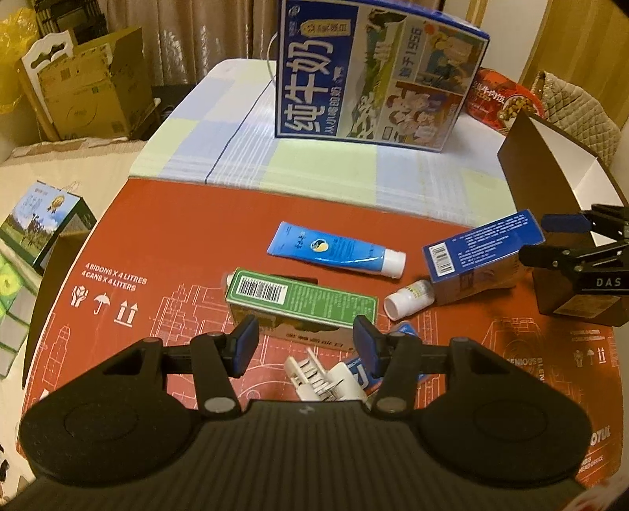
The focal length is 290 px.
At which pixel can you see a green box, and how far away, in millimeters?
(303,301), 217 millimeters

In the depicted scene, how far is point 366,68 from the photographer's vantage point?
12.61 inches

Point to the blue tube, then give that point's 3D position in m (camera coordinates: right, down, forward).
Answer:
(334, 254), at (0.028, 0.004, 0.298)

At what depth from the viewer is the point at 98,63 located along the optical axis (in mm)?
657

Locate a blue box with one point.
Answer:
[484,252]

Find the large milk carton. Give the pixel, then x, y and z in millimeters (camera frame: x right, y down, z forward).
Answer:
(374,75), at (88, -228, 328)

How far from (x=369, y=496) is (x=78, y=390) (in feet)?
0.234

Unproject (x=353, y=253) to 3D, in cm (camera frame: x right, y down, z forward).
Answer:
(4.7, 0.3, 29.5)

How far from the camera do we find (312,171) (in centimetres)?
38.0

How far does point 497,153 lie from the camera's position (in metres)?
0.462

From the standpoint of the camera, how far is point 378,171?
0.393m

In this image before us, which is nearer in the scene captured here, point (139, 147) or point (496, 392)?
point (496, 392)

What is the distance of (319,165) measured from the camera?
389 millimetres

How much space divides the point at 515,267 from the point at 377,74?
0.935 feet

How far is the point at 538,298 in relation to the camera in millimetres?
290

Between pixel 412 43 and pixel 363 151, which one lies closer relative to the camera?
pixel 412 43

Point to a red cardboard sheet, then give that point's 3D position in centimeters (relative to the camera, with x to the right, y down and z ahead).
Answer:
(165, 244), at (-15.7, -0.6, 30.0)

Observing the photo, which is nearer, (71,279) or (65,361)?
(65,361)

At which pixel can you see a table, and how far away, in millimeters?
(220, 130), 421 millimeters

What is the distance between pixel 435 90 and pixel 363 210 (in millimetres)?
208

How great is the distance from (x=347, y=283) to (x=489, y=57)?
89.6 cm

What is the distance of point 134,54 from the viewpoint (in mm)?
787

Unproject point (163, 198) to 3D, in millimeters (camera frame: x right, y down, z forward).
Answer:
(-183, -65, 339)
